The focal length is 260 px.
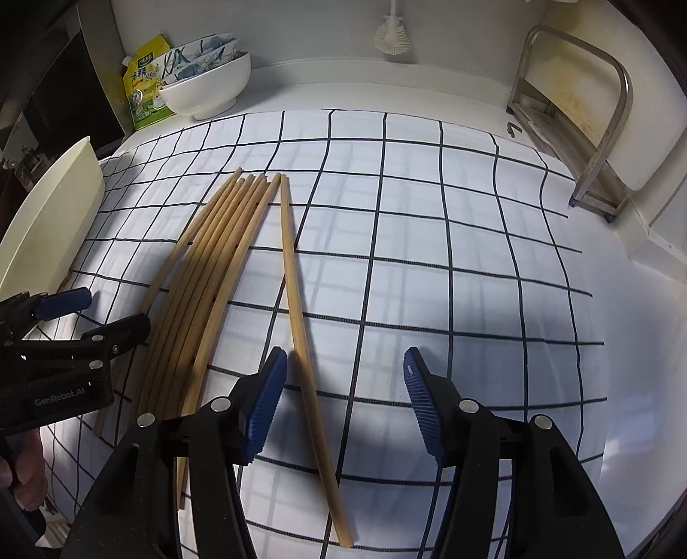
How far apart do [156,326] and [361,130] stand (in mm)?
214

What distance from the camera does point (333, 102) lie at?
26.5 centimetres

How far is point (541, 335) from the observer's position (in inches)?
4.89

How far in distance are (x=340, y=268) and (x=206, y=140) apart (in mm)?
220

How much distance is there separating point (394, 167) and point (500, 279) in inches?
4.57

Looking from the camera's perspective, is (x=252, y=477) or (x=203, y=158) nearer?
(x=252, y=477)

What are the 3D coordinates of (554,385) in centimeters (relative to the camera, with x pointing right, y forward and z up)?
(12.1, 10.9, -5.3)

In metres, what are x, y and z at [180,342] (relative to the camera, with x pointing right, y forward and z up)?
(-0.095, 0.128, -0.028)

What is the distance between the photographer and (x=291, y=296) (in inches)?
5.55

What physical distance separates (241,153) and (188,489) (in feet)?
0.87

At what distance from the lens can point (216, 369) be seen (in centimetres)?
12.5

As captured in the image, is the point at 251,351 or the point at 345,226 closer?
the point at 251,351

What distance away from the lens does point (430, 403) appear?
0.262 ft

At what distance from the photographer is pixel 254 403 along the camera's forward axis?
7.7cm

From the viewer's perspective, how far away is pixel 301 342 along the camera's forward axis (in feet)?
0.43

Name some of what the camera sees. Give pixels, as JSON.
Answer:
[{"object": "white brush", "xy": [392, 34]}]

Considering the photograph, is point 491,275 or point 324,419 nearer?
point 324,419

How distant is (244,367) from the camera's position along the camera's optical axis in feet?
0.41
